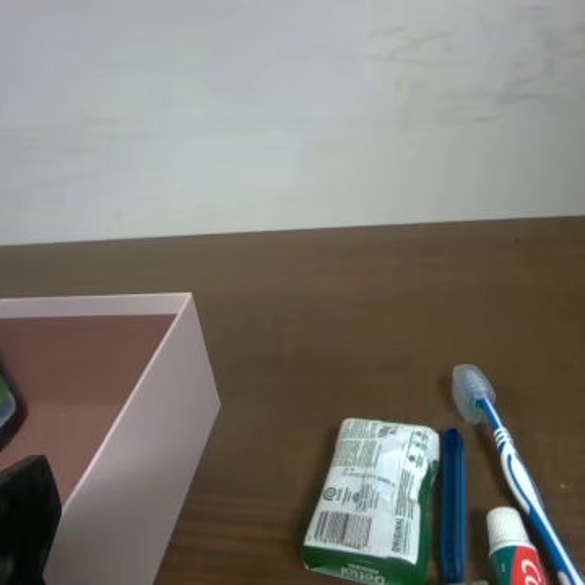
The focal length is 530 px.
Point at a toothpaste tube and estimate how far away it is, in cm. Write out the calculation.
Pixel: (514, 553)
Endpoints: (489, 557), (529, 543)
Size in the image = sqrt((529 - 489)^2 + (557 - 543)^2) = 42 px
Real size: about 1.9 cm
Distance = focal length * real size / size in the image = 530 * 1.9 / 42 = 24.0 cm
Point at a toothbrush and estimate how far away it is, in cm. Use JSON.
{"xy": [473, 392], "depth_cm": 32.5}
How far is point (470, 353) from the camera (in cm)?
39.4
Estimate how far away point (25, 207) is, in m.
0.669
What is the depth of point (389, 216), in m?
0.616
